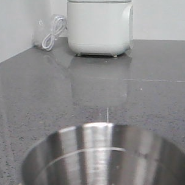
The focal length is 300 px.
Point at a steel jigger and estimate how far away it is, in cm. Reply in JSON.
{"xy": [109, 177], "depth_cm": 12.2}
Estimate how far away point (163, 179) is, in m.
0.11
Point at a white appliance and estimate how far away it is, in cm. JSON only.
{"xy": [99, 22], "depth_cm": 91.4}
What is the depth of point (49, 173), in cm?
10.5
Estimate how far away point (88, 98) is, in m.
0.63
